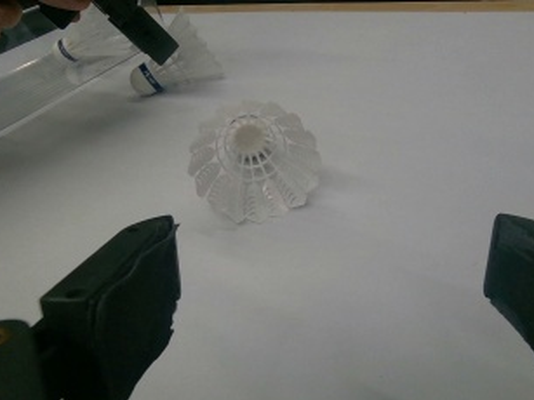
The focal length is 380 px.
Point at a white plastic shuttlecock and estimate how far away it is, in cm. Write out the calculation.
Location: (256, 160)
Edge pixels: (195, 183), (313, 137)
Apparent size = sqrt((313 - 195)**2 + (183 - 137)**2) = 127 px
Actual size ~ 6.4 cm
Depth = focal length * actual size / apparent size = 380 * 6.4 / 127 = 19.1 cm
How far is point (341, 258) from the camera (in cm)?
17.5
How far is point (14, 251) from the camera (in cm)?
21.5
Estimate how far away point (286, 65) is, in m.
0.349
